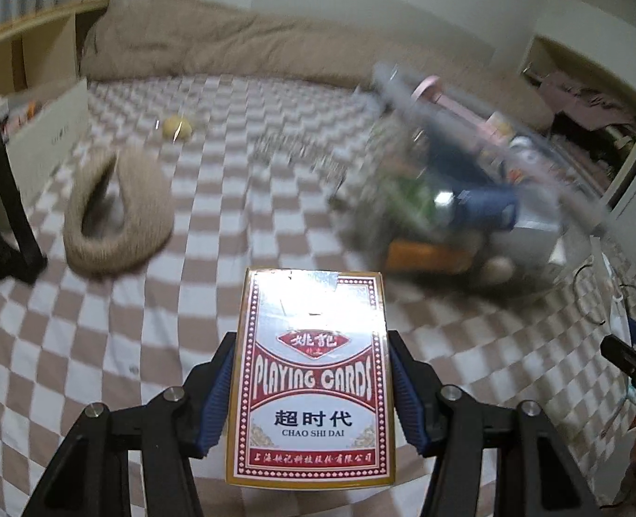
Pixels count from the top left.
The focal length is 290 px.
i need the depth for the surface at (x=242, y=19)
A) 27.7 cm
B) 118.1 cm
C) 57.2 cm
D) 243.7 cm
C)
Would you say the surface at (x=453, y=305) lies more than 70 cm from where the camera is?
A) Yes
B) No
B)
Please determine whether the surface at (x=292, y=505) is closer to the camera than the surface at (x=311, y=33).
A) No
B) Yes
B)
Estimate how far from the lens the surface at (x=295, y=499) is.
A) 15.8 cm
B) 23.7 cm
A)
